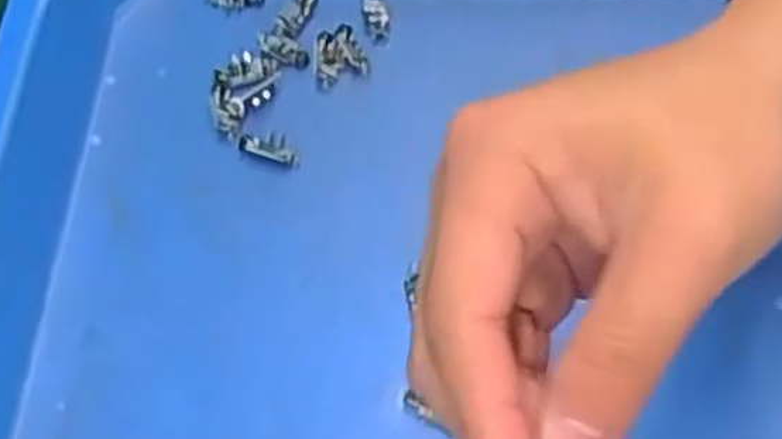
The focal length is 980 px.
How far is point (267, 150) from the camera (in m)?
0.396
